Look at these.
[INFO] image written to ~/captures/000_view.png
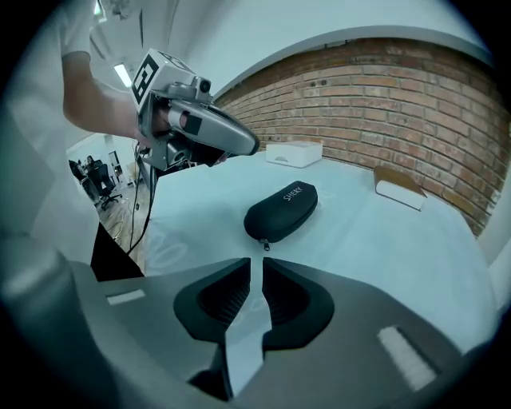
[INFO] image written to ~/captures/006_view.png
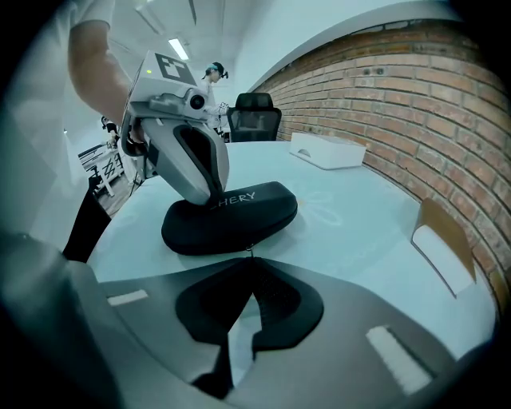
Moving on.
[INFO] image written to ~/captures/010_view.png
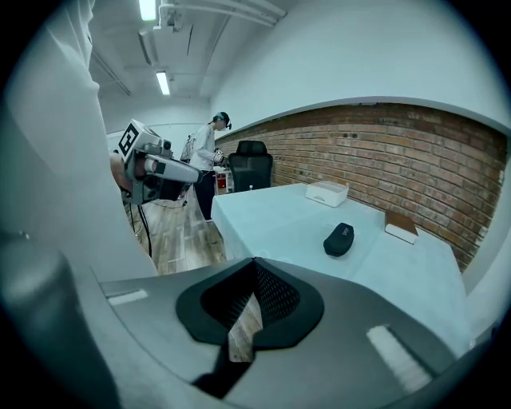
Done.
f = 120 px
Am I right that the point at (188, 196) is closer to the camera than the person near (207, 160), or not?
No
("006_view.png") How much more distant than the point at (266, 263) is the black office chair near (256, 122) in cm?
93.1cm
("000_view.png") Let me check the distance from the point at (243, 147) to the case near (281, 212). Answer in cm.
9.5cm
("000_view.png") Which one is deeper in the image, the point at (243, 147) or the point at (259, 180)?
The point at (259, 180)
